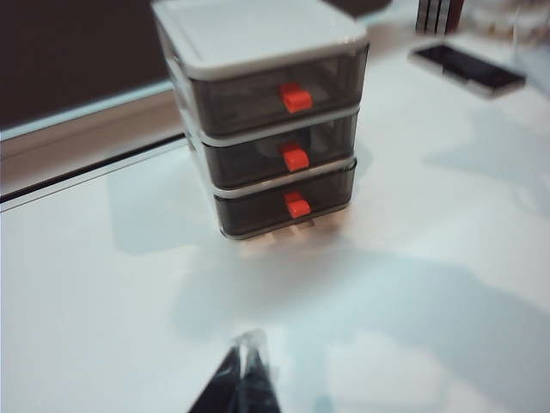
distance camera the table at pixel [104, 284]
Use meters. No need to be exact. Number only. -> 0.32
Depth of the surface at [144, 41] from the viewer (meters)? No need to be exact. Number only. -> 0.52
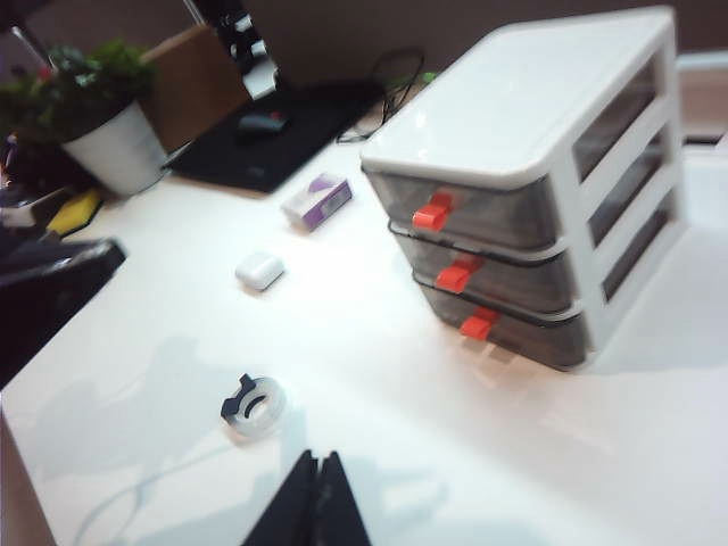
distance camera the surface at [40, 480]
Use meters. No need to be exact. Number only. -> 0.48
Depth of the table at pixel [375, 375] from the viewer (meters)? No need to be exact. Number only. -> 0.40
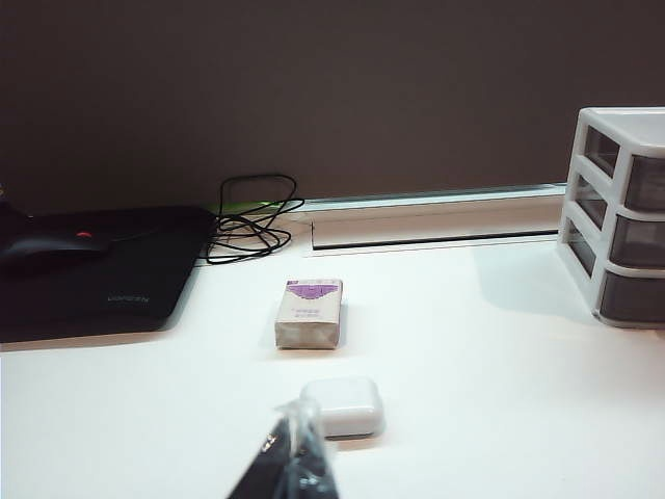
distance camera the surface at [15, 168]
Use meters. No need to be exact. Number only. -> 0.65
Depth of the surface at [454, 81] from the viewer (meters)? No need to be exact. Number only. -> 0.62
